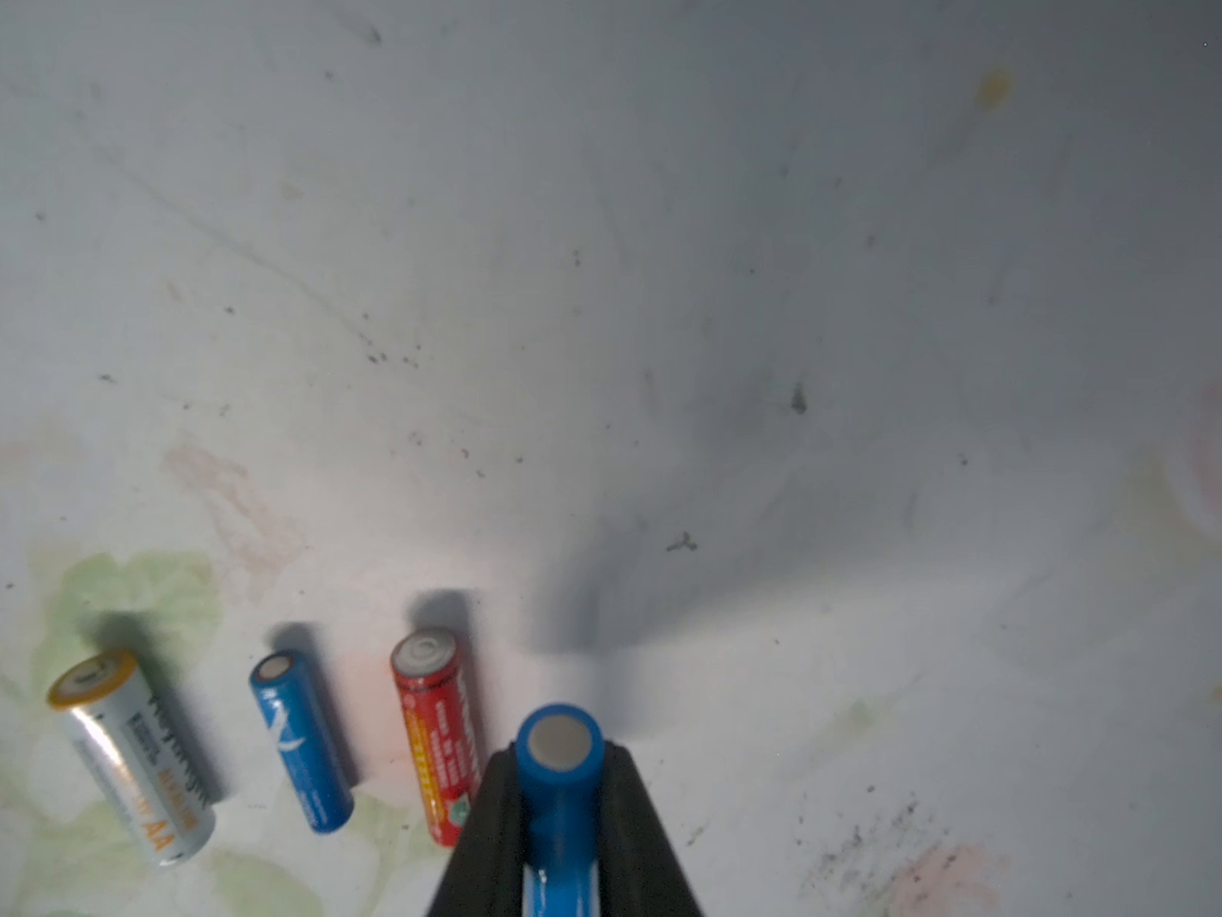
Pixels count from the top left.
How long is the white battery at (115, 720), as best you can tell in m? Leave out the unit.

0.050

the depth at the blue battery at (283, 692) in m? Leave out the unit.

0.104

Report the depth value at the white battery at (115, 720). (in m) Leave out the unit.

0.103

